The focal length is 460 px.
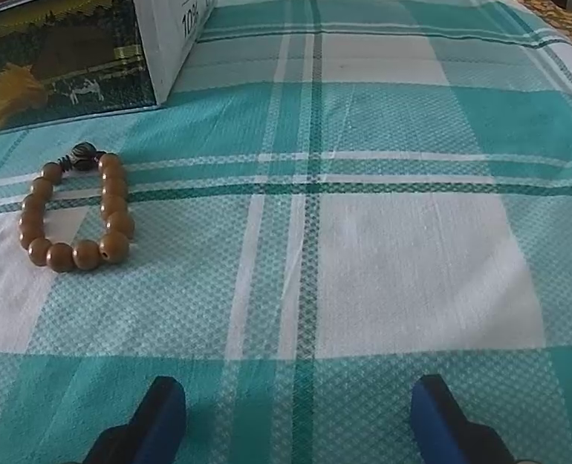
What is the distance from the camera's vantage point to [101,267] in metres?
0.163

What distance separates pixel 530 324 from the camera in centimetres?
13.2

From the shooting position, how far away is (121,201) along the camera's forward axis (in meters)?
0.177

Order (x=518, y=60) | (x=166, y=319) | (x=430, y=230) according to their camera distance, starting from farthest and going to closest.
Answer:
(x=518, y=60) → (x=430, y=230) → (x=166, y=319)

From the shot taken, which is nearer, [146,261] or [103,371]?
[103,371]

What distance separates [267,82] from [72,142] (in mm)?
116

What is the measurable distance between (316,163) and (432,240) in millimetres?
63

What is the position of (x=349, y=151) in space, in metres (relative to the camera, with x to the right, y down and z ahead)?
(0.028, -0.037, 0.203)

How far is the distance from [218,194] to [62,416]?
0.349 ft

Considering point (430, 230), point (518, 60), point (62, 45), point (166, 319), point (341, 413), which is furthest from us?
point (518, 60)

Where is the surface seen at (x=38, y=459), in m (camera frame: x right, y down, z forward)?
(-0.074, 0.066, 0.109)

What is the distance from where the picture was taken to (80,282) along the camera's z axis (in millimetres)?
158

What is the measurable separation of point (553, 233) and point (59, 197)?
0.707 feet

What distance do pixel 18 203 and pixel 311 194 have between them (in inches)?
5.55

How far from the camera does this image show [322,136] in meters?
0.212

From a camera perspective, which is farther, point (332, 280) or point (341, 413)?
point (332, 280)

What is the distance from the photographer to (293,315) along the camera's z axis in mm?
142

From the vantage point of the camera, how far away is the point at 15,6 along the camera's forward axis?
190 millimetres

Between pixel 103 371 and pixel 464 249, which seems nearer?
pixel 103 371

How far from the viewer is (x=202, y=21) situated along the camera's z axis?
309mm

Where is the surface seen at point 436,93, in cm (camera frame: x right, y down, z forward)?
(8.4, -7.9, 23.9)

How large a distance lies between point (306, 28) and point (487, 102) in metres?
0.151

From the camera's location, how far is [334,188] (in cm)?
18.5
